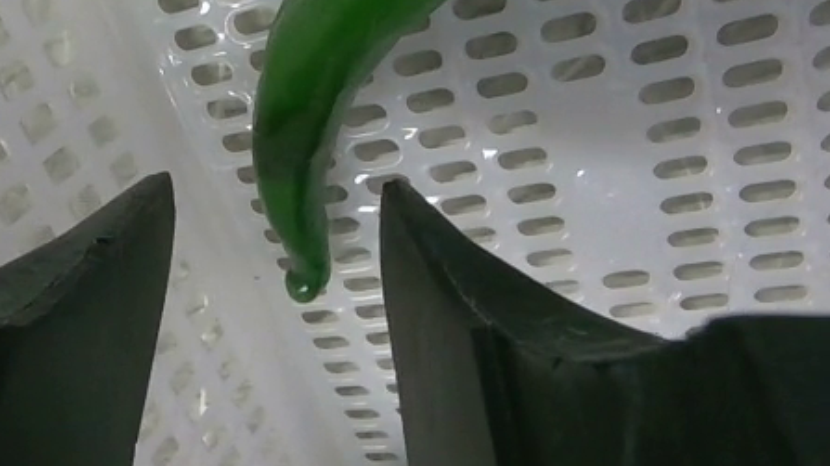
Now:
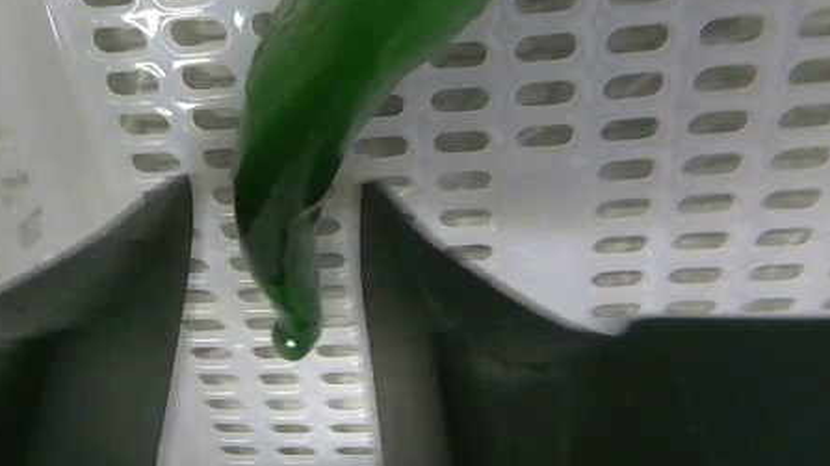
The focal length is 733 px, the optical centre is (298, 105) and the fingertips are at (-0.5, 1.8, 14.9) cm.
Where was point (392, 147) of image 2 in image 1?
[440, 98]
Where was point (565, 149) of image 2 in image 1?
[601, 78]
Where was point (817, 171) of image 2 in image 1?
out of view
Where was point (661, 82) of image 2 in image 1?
[679, 0]
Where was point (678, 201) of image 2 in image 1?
[728, 115]
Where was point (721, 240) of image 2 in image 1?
[785, 150]
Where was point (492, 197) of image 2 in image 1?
[544, 135]
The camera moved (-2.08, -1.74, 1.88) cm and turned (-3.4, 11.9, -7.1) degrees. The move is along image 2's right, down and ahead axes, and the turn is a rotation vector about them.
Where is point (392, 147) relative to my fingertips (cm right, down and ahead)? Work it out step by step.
Match in image 1: (440, 98)
Lens distortion: small
Without the rotation = (440, 98) rotated by (3.4, -11.9, 7.1) degrees = (289, 63)
Disparity in x = 289 - 392 = -103 px
Pixels from centre = 289 - 298 = -9 px
Depth = (focal length * move right - pixels from centre * move ahead) / disparity = (733 * (-2.08) - (-9) * 1.88) / (-103) = (-1524.64 - (-16.92)) / (-103) = -1507.72 / (-103) = 14.6 cm
Right of the camera = (x - centre x) * depth / focal length = (392 - 298) * 14.6 / 733 = 1.9 cm
Down from the camera = (y - centre y) * depth / focal length = (147 - 105) * 14.6 / 733 = 0.8 cm
From the fingertips = (right, down, depth) - fingertips = (1.9, 0.8, 14.6) - (-0.5, 1.8, 14.9) = (2.4, -1.0, -0.3) cm
Is that point where the fingertips would close? maybe
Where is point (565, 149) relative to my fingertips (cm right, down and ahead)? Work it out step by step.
Match in image 1: (601, 78)
Lens distortion: small
Without the rotation = (601, 78) rotated by (3.4, -11.9, 7.1) degrees = (439, 64)
Disparity in x = 439 - 565 = -126 px
Pixels from centre = 439 - 298 = 141 px
Depth = (focal length * move right - pixels from centre * move ahead) / disparity = (733 * (-2.08) - 141 * 1.88) / (-126) = (-1524.64 - 265.08) / (-126) = -1789.72 / (-126) = 14.2 cm
Right of the camera = (x - centre x) * depth / focal length = (565 - 298) * 14.2 / 733 = 5.2 cm
Down from the camera = (y - centre y) * depth / focal length = (149 - 105) * 14.2 / 733 = 0.9 cm
From the fingertips = (right, down, depth) - fingertips = (5.2, 0.9, 14.2) - (-0.5, 1.8, 14.9) = (5.7, -0.9, -0.7) cm
Is that point where the fingertips would close? no
